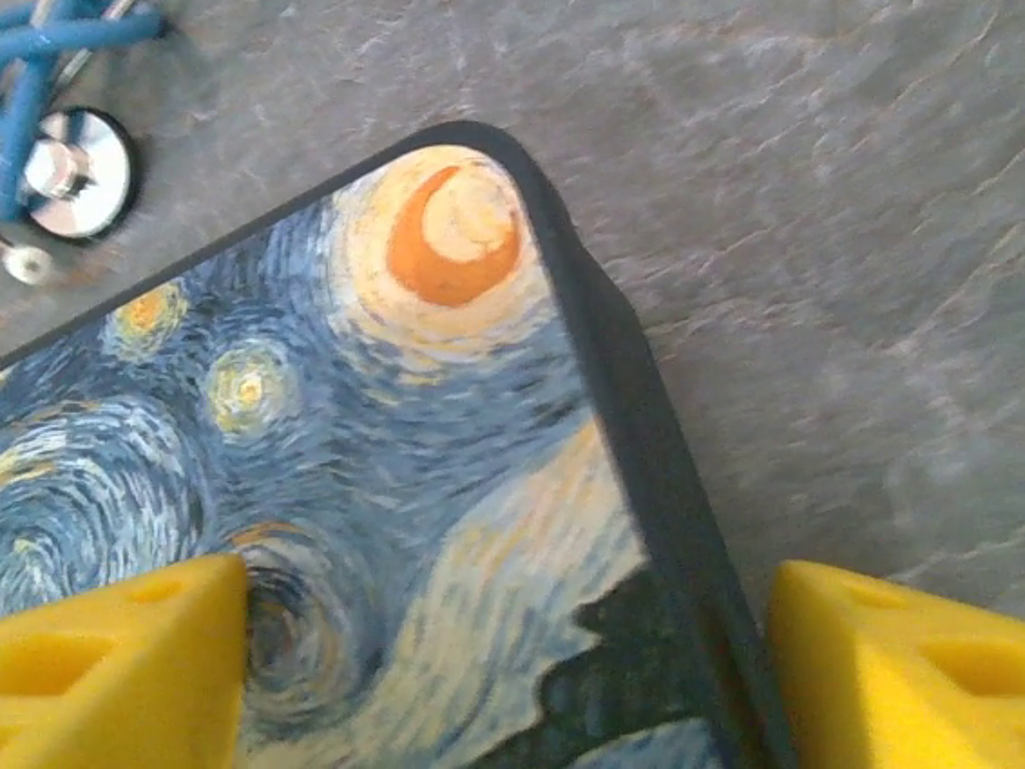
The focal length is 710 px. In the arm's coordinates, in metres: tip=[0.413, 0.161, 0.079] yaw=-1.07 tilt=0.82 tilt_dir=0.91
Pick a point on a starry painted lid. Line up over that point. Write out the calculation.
Starry painted lid: at (361, 424)
Spot straight below the gripper: (517, 594)
Offset right in the picture ≈ -0.017 m
Offset up in the picture ≈ 0.022 m
Picture right, in the arm's axes = (cos(yaw), sin(yaw)) = (cos(-1.07), sin(-1.07)) = (0.480, -0.877)
Picture up, in the arm's axes = (-sin(yaw), cos(yaw)) = (0.877, 0.480)
Move = offset right × picture right + offset up × picture up = -0.017 × (0.480, -0.877) + 0.022 × (0.877, 0.480) = (0.011, 0.025) m
New position = tip + move = (0.413, 0.161) + (0.011, 0.025) = (0.424, 0.186) m
Length of the move = √(0.011² + 0.025²) = 0.027 m
Lined up before moving (within 0.02 m)? 0.027 ≥ 0.02, so no
